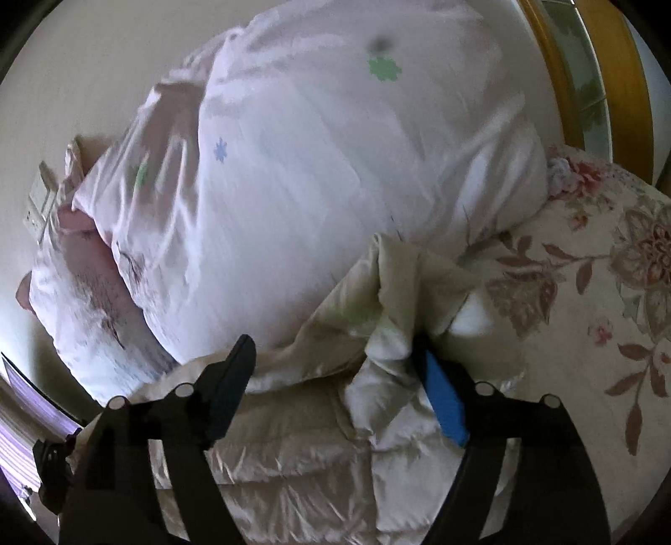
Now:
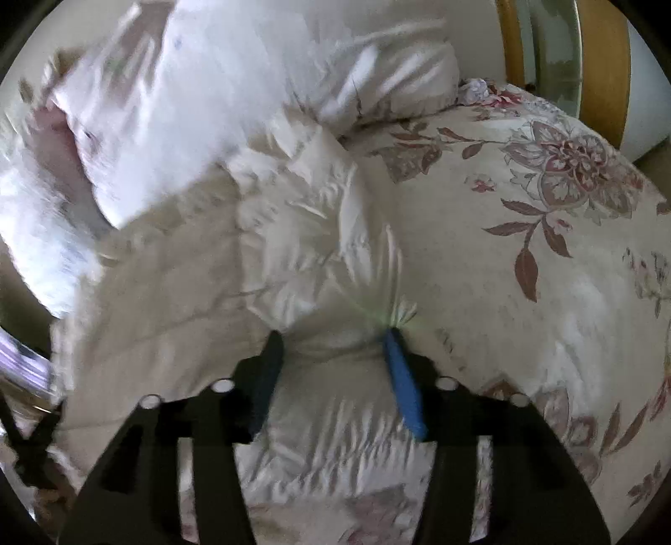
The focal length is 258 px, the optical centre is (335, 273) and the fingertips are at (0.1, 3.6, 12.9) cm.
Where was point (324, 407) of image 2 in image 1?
out of view
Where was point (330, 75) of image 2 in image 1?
[439, 203]
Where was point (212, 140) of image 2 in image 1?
[294, 294]
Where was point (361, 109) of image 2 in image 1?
[470, 238]
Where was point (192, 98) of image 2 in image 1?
[257, 236]
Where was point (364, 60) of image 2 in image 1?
[473, 175]
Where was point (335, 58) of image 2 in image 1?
[443, 179]
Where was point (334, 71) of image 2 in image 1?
[443, 196]
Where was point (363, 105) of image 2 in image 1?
[472, 232]
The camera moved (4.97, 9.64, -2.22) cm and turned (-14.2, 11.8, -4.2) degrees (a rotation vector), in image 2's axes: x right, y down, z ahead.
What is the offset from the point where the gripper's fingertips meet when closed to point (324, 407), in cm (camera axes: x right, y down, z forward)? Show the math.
Match in image 1: out of view, so can't triangulate
Estimated depth ≈ 10.4 cm
Right of the camera ≈ -0.5 cm
Down from the camera ≈ 6.0 cm
From the fingertips = (right, down, depth) − fingertips = (-0.5, 6.0, 10.4) − (0.1, 3.6, 12.9) = (-0.6, 2.4, -2.5) cm
Between the fingers? maybe
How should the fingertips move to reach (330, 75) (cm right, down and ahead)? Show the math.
Match in image 1: (439, 203)
Lens distortion: too large to triangulate
Estimated depth ≈ 18.8 cm
Right of the camera ≈ -0.5 cm
Down from the camera ≈ -18.6 cm
From the fingertips = (right, down, depth) − fingertips = (-0.5, -18.6, 18.8) − (0.1, 3.6, 12.9) = (-0.6, -22.2, 5.9) cm
Between the fingers? no
